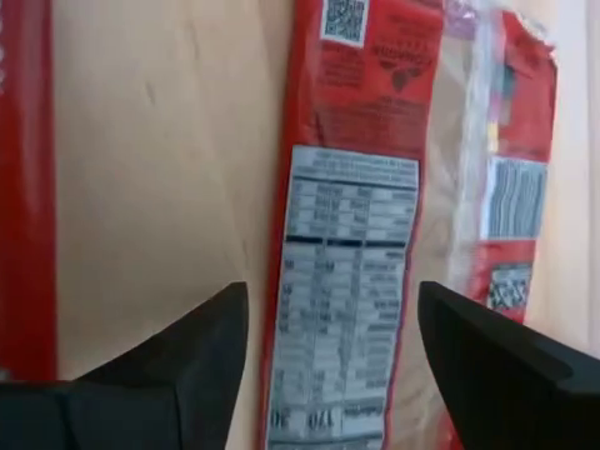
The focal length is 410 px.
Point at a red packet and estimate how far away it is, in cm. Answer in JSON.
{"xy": [368, 41], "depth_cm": 11.1}
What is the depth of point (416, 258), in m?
0.126
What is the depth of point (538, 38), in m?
0.154
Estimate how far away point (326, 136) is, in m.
0.110
